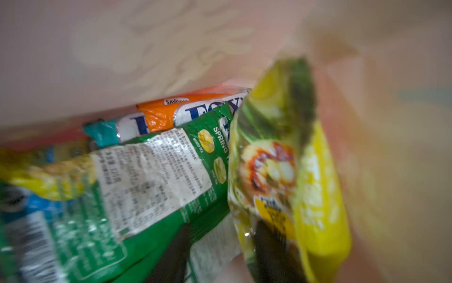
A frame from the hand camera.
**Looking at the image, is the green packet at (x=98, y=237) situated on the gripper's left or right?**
left

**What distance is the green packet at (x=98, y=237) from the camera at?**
approximately 8.1 cm

